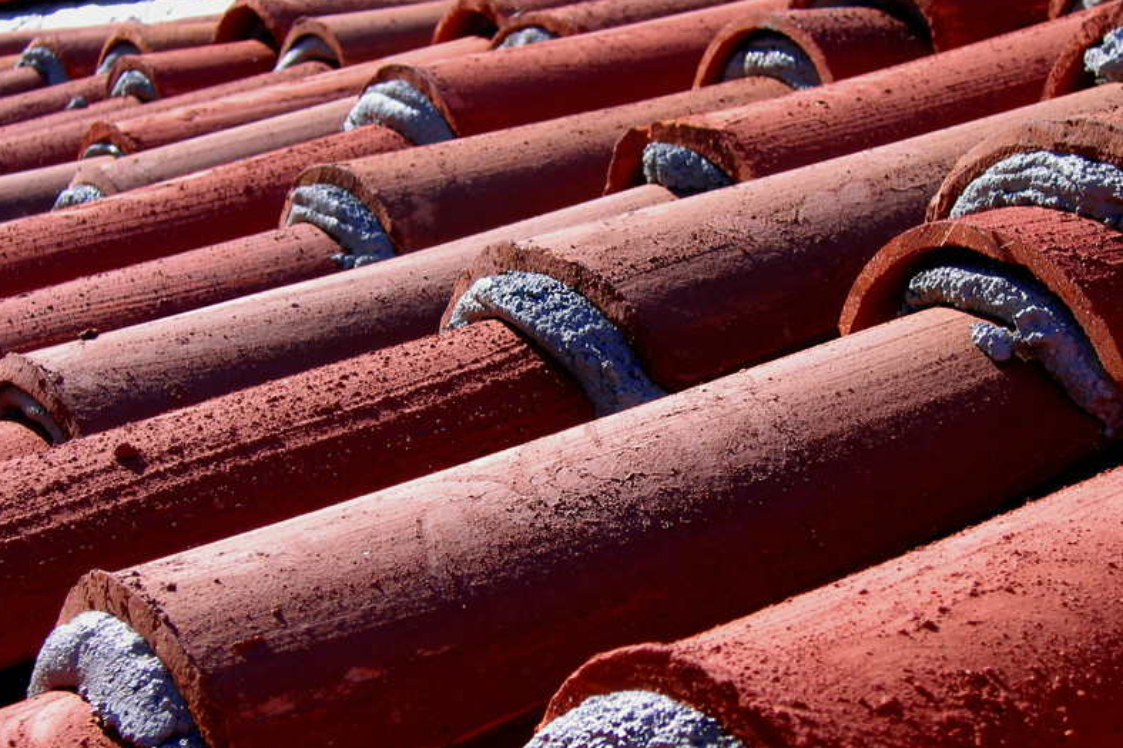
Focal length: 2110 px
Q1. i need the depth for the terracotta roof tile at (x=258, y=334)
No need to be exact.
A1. 99 cm.

